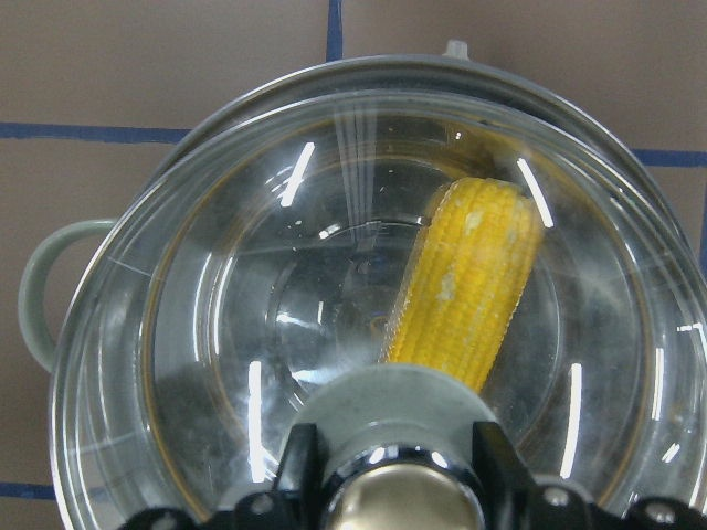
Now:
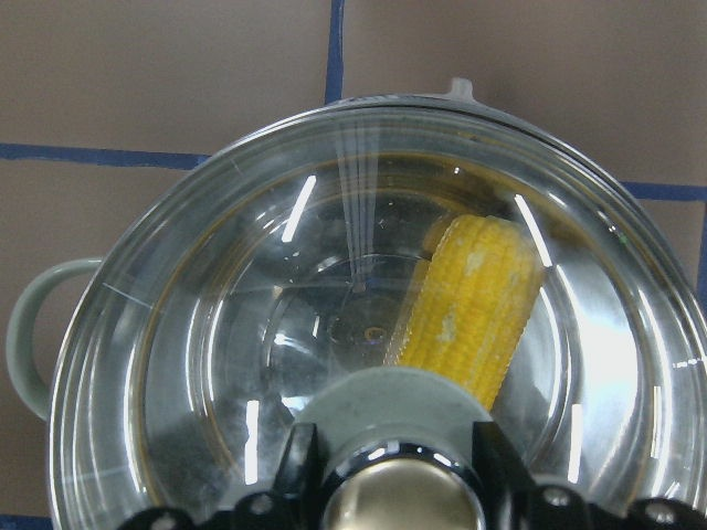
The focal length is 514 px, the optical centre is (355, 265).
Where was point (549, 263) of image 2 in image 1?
[549, 221]
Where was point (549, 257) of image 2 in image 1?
[550, 215]
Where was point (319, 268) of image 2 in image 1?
[322, 235]
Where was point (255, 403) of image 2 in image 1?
[260, 367]
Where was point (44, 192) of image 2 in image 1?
[52, 170]
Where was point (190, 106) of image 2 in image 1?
[192, 81]
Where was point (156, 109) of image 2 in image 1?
[159, 86]
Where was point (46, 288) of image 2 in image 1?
[53, 250]
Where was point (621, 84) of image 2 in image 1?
[622, 49]
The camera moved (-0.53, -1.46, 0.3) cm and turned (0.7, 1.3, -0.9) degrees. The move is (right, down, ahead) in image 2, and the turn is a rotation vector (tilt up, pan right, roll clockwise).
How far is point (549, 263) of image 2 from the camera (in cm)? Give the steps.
In image 1: (549, 221)
Lens distortion: small
With the camera's turn undone = (549, 221) rotated by (-0.7, -1.3, 0.9) degrees = (536, 231)
Shift in y = 231 - 263 = -32 px
Pixels from centre = 231 - 265 = -34 px
Depth = (focal length · move down - pixels from centre · move ahead) / shift = (514 · (-1.46) - (-34) · 0.3) / (-32) = (-750.44 - (-10.2)) / (-32) = -740.24 / (-32) = 23.1 cm
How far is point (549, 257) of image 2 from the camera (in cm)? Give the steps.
In image 1: (550, 215)
Lens distortion: small
With the camera's turn undone = (550, 215) rotated by (-0.7, -1.3, 0.9) degrees = (537, 225)
Shift in y = 225 - 257 = -32 px
Pixels from centre = 225 - 265 = -40 px
Depth = (focal length · move down - pixels from centre · move ahead) / shift = (514 · (-1.46) - (-40) · 0.3) / (-32) = (-750.44 - (-12)) / (-32) = -738.44 / (-32) = 23.1 cm
